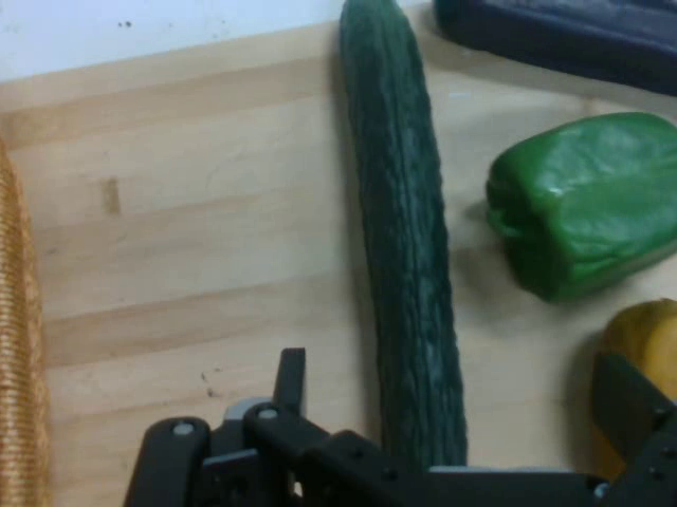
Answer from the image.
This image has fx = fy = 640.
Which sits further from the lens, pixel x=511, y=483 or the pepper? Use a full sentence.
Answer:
Comparing how far the pepper and pixel x=511, y=483 are from the camera, the farther is the pepper.
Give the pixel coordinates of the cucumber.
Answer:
x=402, y=243
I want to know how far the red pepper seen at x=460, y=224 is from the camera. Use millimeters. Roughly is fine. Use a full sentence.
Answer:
No red pepper in view, so I can't say.
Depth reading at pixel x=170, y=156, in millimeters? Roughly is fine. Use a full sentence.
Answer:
Along the camera's viewing axis, pixel x=170, y=156 is 329 mm out.
